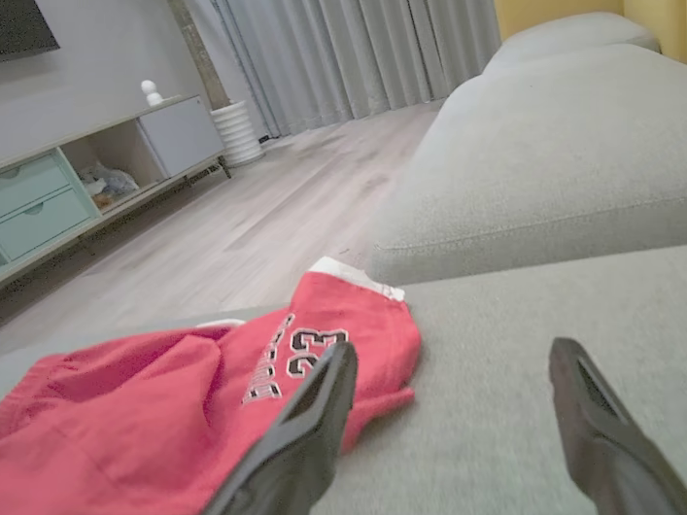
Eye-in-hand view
Now find how far the surface at (184, 371) is from the surface at (685, 287). I need it in centimetres. ~28.2 cm
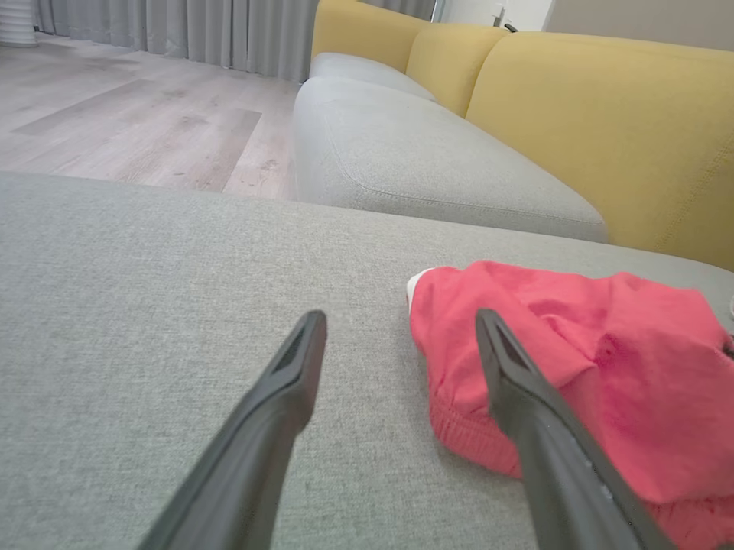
Now find how far the surface at (574, 124) is from the surface at (403, 507). I need it in centimetres. ~103.0 cm
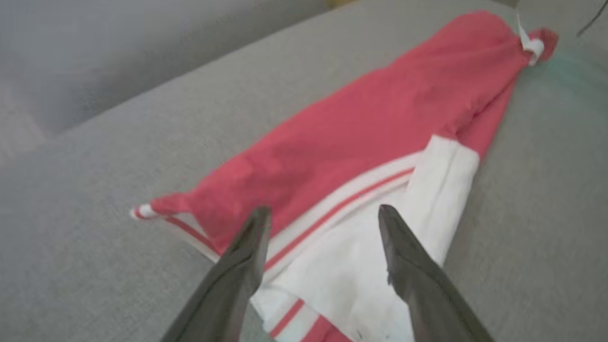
Now find how far the surface at (179, 54) is from the surface at (335, 217). I need it in centimetres. ~40.3 cm
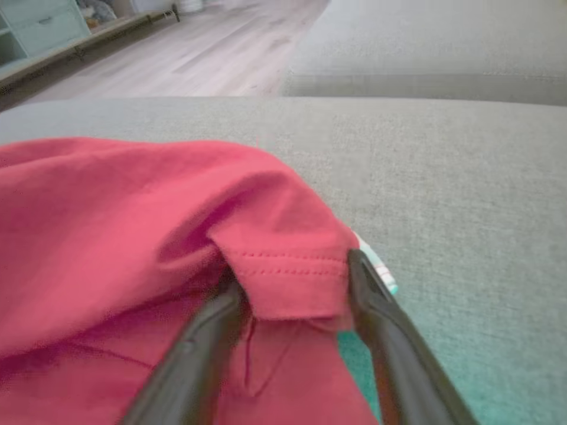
Now find how far the surface at (398, 141) is from the surface at (345, 402). I need it in centimetres. ~17.1 cm
